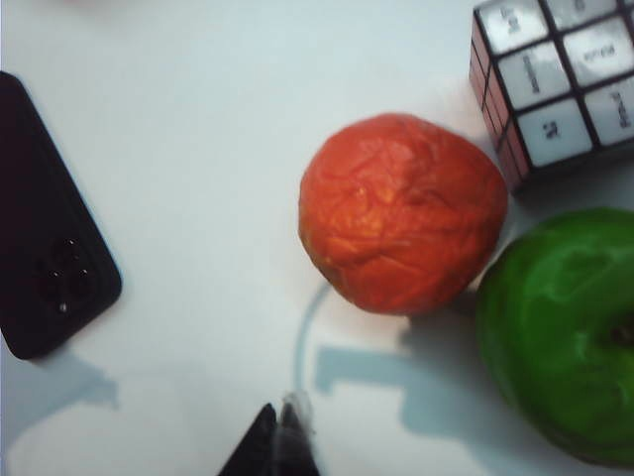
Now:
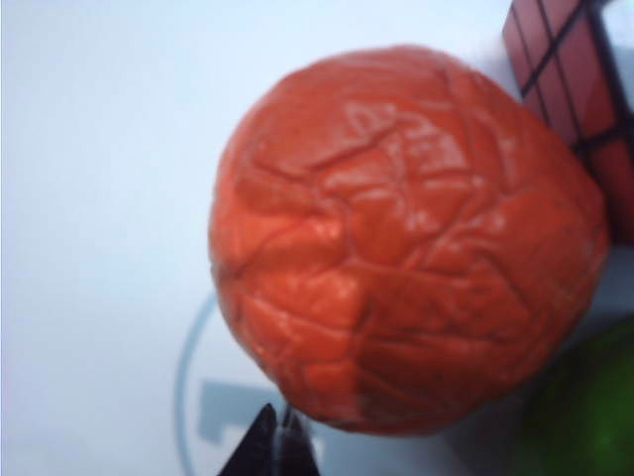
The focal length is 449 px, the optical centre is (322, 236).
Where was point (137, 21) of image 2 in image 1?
[237, 73]
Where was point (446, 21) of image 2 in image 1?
[433, 67]
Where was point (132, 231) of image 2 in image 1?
[231, 208]
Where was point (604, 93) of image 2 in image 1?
[502, 97]
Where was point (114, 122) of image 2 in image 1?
[220, 137]
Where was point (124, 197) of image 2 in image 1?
[226, 186]
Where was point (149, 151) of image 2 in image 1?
[244, 155]
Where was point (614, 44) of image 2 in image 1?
[502, 73]
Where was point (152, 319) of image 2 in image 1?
[245, 266]
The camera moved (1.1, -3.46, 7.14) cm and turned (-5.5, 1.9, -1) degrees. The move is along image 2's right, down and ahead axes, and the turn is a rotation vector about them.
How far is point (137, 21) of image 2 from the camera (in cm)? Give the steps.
Match in image 1: (237, 73)
Lens distortion: small
Without the rotation = (237, 73) rotated by (5.5, -1.9, 1) degrees = (221, 19)
Parallax in x = 221 - 137 = 84 px
Pixels from centre = 221 - 322 = -101 px
Depth = (focal length × move right - pixels from centre × move ahead) / parallax = (449 × 1.1 - (-101) × 7.14) / 84 = (493.9 - (-721.14)) / 84 = 1215.04 / 84 = 14.5 cm
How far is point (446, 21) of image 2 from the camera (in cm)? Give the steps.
Match in image 1: (433, 67)
Lens distortion: small
Without the rotation = (433, 67) rotated by (5.5, -1.9, 1) degrees = (425, 19)
Parallax in x = 425 - 446 = -21 px
Pixels from centre = 425 - 322 = 103 px
Depth = (focal length × move right - pixels from centre × move ahead) / parallax = (449 × 1.1 - 103 × 7.14) / (-21) = (493.9 - 735.42) / (-21) = -241.52 / (-21) = 11.5 cm
